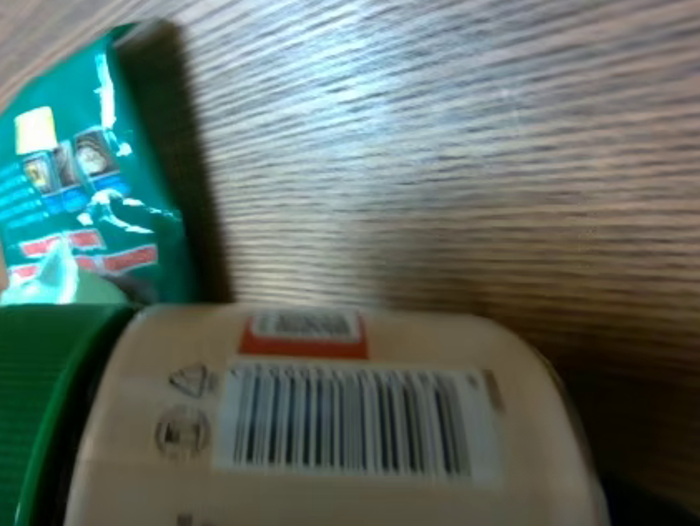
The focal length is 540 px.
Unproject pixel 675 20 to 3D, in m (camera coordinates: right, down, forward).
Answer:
(0.042, -0.031, 0.076)

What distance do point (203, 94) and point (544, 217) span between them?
86 millimetres

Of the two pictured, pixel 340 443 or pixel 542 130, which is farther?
pixel 542 130

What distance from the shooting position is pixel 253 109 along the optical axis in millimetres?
124

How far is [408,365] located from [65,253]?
0.107 m

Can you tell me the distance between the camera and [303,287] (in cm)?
13.2

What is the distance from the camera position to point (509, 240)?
3.87 inches

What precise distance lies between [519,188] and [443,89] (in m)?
0.022

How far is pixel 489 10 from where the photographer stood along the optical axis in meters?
0.089

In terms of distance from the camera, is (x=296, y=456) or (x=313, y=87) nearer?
(x=296, y=456)

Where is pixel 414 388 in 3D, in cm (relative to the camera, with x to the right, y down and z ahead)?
(0.8, 1.6, 6.9)

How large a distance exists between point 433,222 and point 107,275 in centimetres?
10.0

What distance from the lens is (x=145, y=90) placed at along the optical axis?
0.146 metres

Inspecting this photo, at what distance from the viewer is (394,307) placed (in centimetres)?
11.7

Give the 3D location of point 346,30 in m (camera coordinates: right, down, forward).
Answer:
(-0.001, -0.044, 0.104)

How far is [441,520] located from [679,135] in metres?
0.061

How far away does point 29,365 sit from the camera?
2.61 inches

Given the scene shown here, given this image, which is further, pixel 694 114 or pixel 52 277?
pixel 52 277

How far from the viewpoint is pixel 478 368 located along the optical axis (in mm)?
73

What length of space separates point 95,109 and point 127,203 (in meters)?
0.026

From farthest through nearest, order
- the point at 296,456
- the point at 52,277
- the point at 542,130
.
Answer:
the point at 52,277
the point at 542,130
the point at 296,456

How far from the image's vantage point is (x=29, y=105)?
0.154 metres

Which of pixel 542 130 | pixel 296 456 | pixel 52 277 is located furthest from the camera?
pixel 52 277
